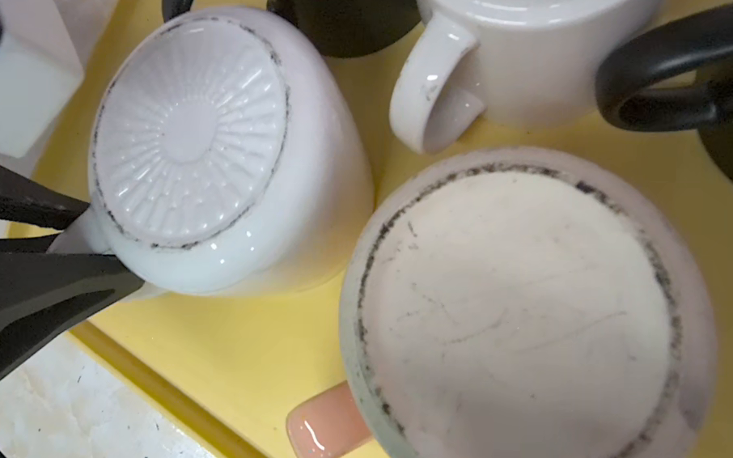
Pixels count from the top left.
Camera-to-point (641, 150) range? Round it.
22 cm.
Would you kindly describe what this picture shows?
A black gripper holds a white mug by its handle above a yellow tray, with other white, black and pink cups or mugs around it.
At what distance from the camera does point (322, 0) appear? Round it.
20 cm.
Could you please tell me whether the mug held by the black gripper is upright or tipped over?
It is tipped over, with its base facing the camera.
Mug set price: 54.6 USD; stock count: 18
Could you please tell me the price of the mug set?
The mug set's price is 54.6 USD.
Need depth of point (599, 303) from the camera. Round it.
12 cm.
